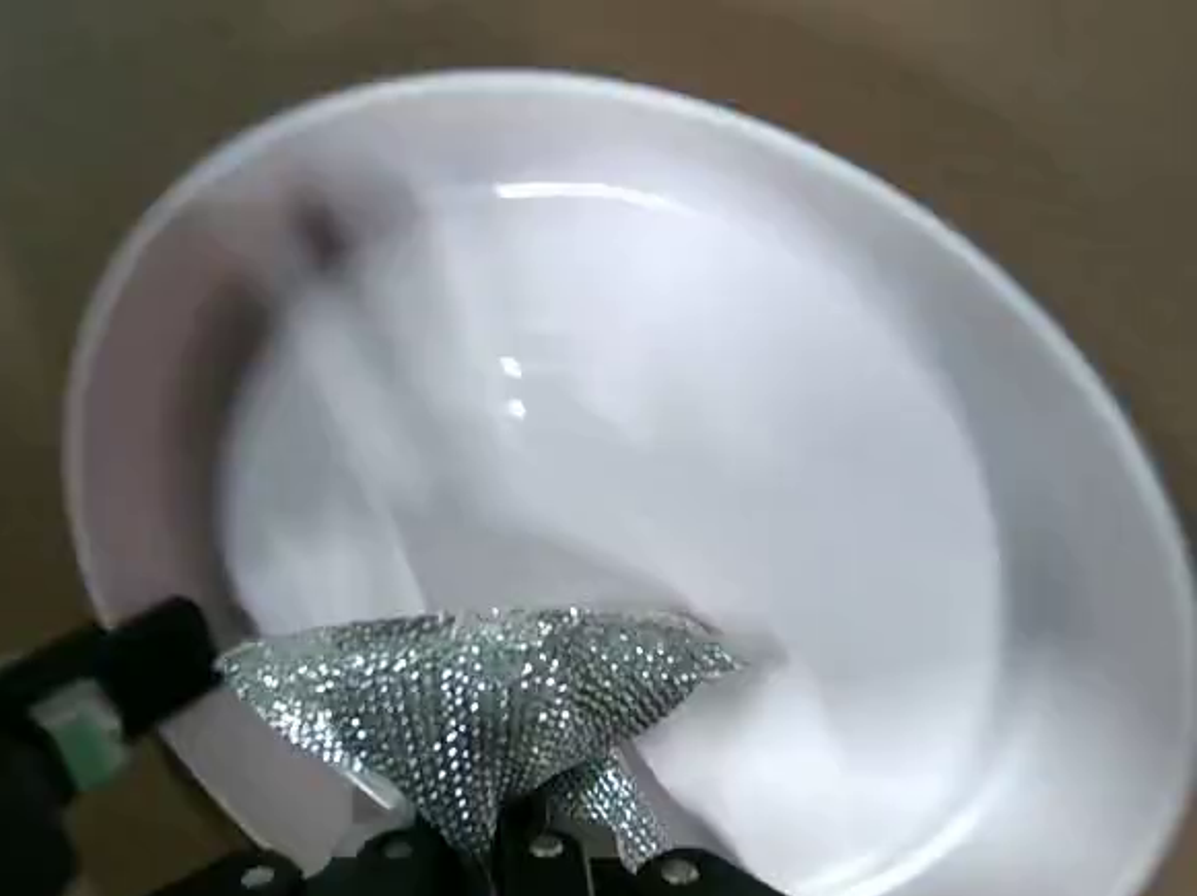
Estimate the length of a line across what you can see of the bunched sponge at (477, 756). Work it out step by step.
Actual size: about 3.5 cm
Endpoints: (475, 855), (482, 616)
Size in pixels = sqrt((482 - 475)^2 + (855 - 616)^2) = 239 px
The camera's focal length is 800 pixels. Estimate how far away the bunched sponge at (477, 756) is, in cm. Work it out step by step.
Depth = focal length * actual size / size in pixels = 800 * 3.5 / 239 = 11.7 cm
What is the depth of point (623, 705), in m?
0.125
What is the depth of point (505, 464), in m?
0.139
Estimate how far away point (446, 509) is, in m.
0.148
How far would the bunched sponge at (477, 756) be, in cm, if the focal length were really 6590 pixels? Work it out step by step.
Depth = focal length * actual size / size in pixels = 6590 * 3.5 / 239 = 96.5 cm
